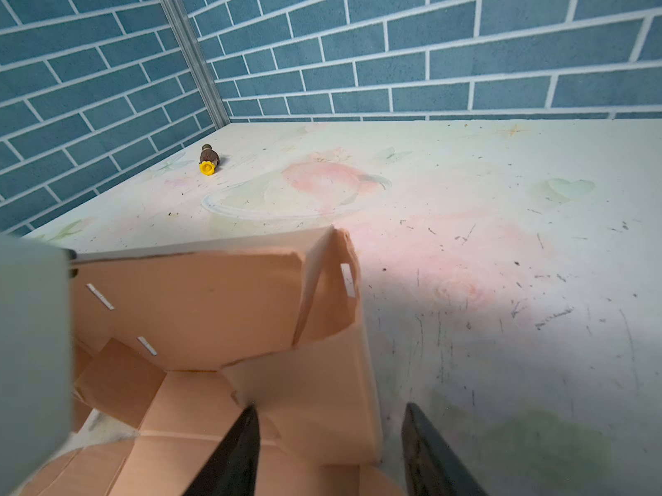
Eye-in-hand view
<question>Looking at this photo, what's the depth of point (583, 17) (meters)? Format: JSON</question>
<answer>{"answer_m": 0.31}</answer>
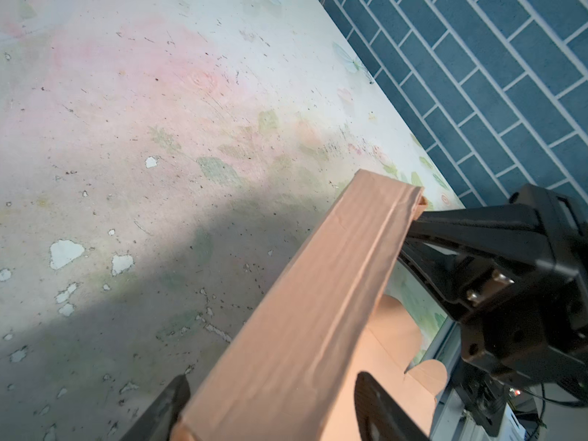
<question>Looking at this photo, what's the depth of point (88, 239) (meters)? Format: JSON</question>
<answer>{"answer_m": 0.17}</answer>
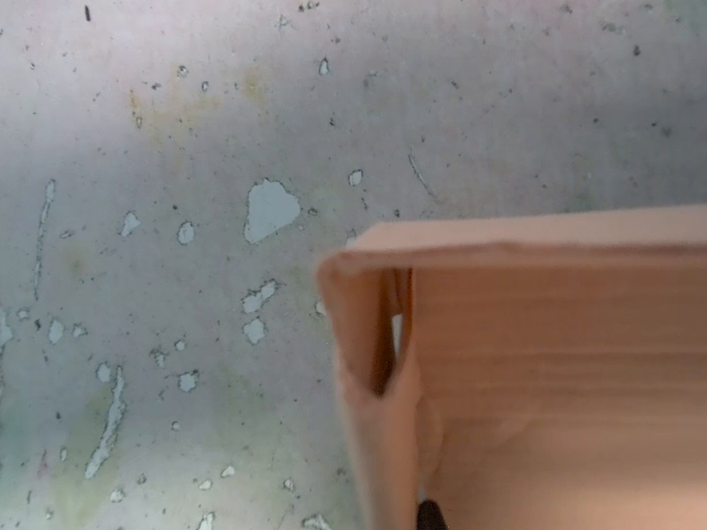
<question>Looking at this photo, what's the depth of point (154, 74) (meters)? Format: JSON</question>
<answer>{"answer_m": 0.15}</answer>
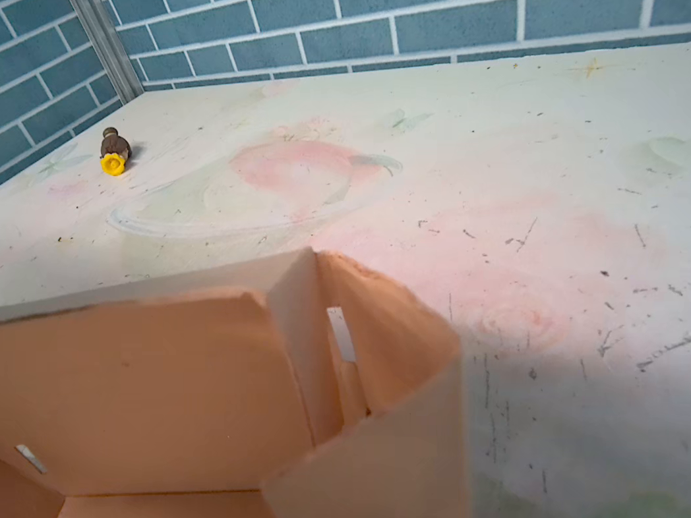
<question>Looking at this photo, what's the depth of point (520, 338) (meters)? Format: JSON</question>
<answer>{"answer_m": 0.20}</answer>
